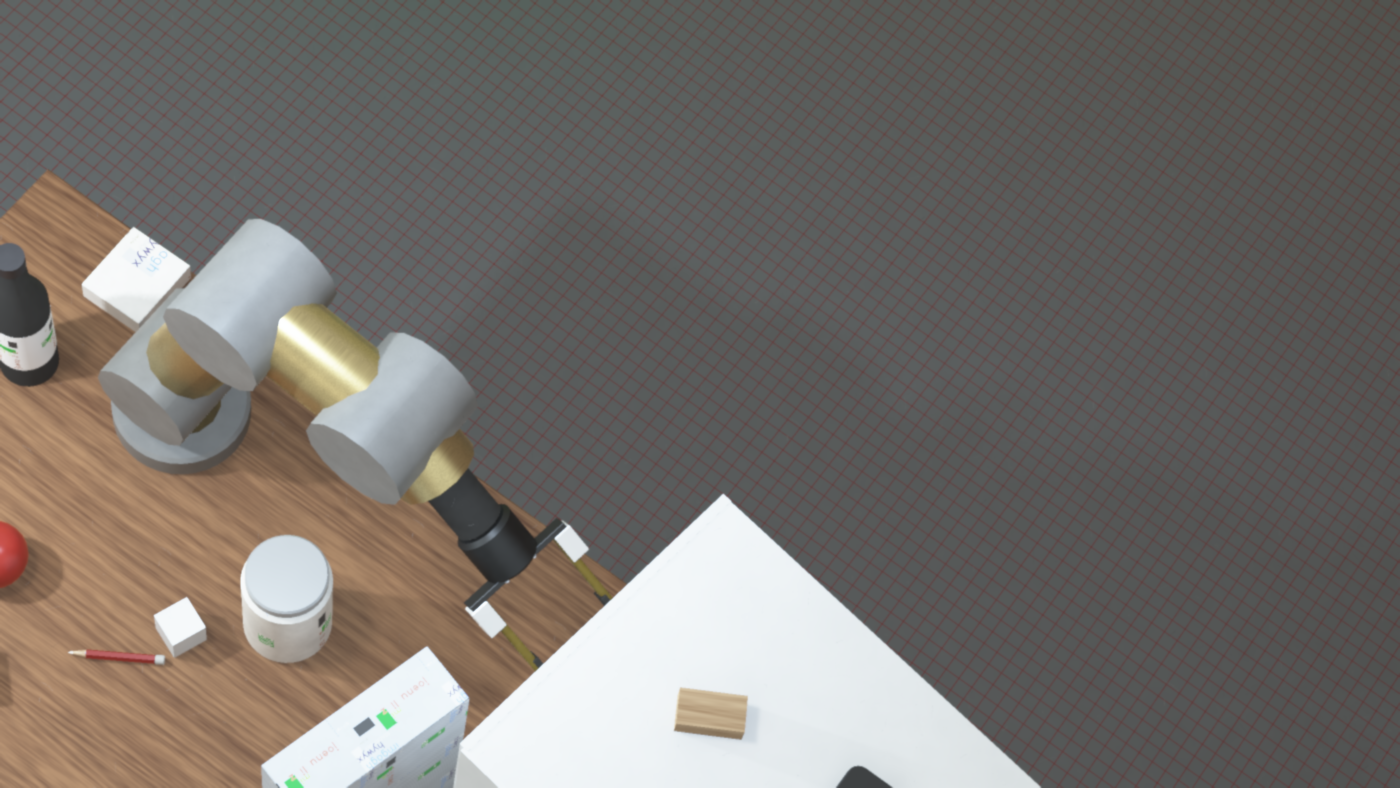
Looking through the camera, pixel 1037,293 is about 4.2 m away.
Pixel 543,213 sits 4.2 m from the camera.
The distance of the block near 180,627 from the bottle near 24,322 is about 0.3 m.
